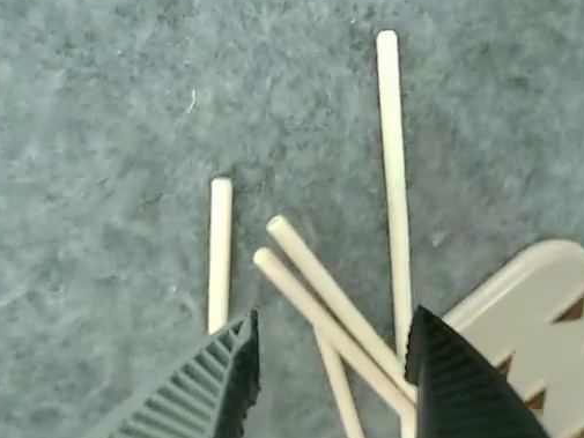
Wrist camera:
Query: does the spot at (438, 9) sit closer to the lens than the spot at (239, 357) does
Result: Nope
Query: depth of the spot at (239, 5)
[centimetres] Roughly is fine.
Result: 14 cm
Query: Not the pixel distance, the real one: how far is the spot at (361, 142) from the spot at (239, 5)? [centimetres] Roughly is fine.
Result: 5 cm
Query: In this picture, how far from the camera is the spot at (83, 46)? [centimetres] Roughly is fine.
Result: 14 cm
